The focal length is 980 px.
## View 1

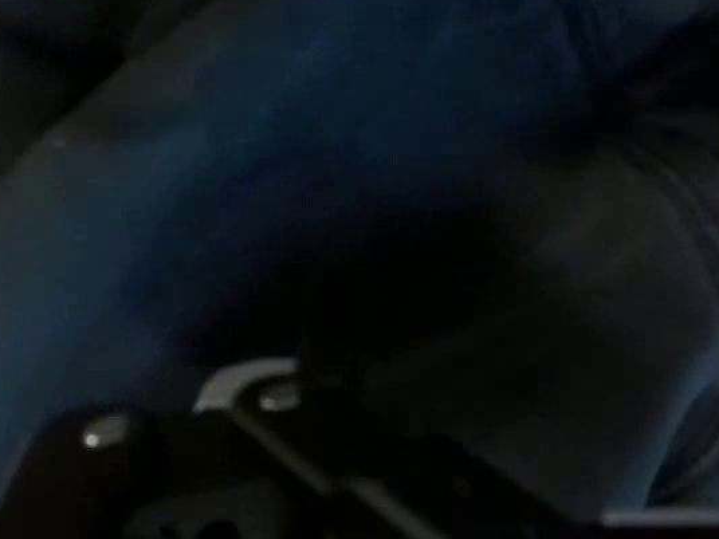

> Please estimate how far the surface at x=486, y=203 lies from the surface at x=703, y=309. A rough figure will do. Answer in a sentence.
The 3D distance between the surface at x=486, y=203 and the surface at x=703, y=309 comes to 0.07 metres.
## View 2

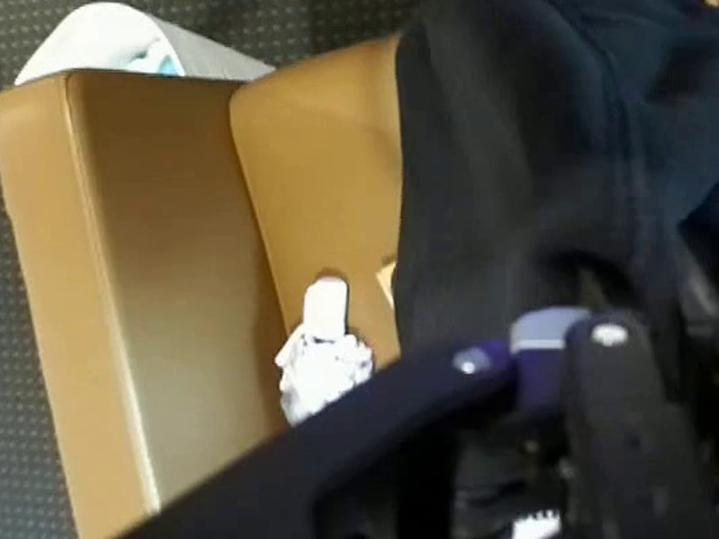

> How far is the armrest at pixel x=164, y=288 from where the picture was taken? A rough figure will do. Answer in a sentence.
From the lens, the armrest at pixel x=164, y=288 is about 1.00 metres away.
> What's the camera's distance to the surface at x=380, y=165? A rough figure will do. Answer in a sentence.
The surface at x=380, y=165 appears at a camera distance of 1.05 metres.
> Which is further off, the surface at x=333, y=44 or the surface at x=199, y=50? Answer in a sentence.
Between the surface at x=333, y=44 and the surface at x=199, y=50, the one lying at greater depth is the surface at x=333, y=44.
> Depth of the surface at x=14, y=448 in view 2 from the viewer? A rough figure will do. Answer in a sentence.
Seen from the camera, the surface at x=14, y=448 in view 2 lies at a depth of 1.95 metres.
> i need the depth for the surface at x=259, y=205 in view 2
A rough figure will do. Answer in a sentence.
The camera sees the surface at x=259, y=205 in view 2 at a depth of 1.15 metres.
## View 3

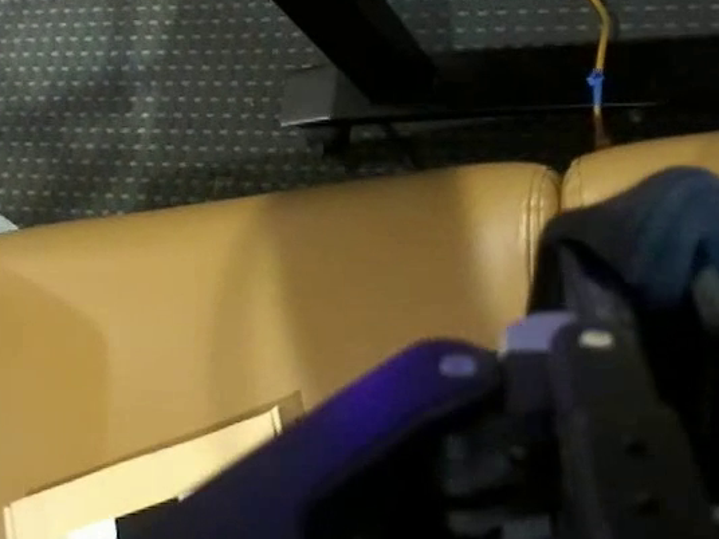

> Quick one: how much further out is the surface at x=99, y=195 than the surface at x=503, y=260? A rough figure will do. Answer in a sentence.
The depth of the surface at x=99, y=195 exceeds that of the surface at x=503, y=260 by 0.74 metres.
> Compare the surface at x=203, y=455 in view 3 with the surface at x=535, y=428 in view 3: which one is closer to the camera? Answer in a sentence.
Of the surface at x=203, y=455 in view 3 and the surface at x=535, y=428 in view 3, the one in front from the camera's view is the surface at x=535, y=428 in view 3.
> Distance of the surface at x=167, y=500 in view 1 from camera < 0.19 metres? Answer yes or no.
yes
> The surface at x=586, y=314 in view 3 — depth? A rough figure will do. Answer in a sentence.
The range from the camera to the surface at x=586, y=314 in view 3 is 0.14 metres.
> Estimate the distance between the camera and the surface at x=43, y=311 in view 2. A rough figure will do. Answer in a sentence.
The photo places the surface at x=43, y=311 in view 2 at a depth of 0.98 metres.
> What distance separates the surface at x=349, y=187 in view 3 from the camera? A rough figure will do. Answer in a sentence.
Seen from the camera, the surface at x=349, y=187 in view 3 lies at a depth of 0.80 metres.
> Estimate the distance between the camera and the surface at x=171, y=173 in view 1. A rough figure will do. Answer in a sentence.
By my estimate, the surface at x=171, y=173 in view 1 is 0.24 metres from the camera.
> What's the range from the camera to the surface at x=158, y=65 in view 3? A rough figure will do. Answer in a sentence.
The surface at x=158, y=65 in view 3 sits 1.49 metres from the camera.
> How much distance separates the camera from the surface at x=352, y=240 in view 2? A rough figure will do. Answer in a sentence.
The photo places the surface at x=352, y=240 in view 2 at a depth of 1.08 metres.
